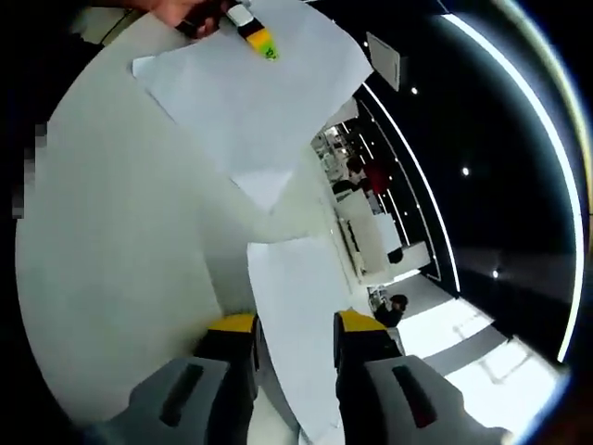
Q1. Q: distance between the spot at <330, 389> and the spot at <197, 317> (cm)? Roughly is fine.
A1. Just about 18 cm.

Q2. Now find how far the spot at <237, 146> is from the spot at <219, 275>. [cm] Roughly is fine.
A2. I get 14 cm.

Q3. For my depth test, please say which of the spot at <328, 65> and the spot at <219, 275> is the farther object.
A3. The spot at <328, 65> is farther.

Q4. Which has more distance from the camera: the spot at <383, 102> or the spot at <237, 146>?
A4. The spot at <383, 102>, by depth.

Q5. Compare the depth of the spot at <197, 317> and the spot at <330, 389>. Which is farther?
A5. That's the spot at <330, 389>.

Q6. How far does the spot at <306, 216> lie from the point of view of this shot (cm)? Roughly is fine.
A6. About 34 cm.

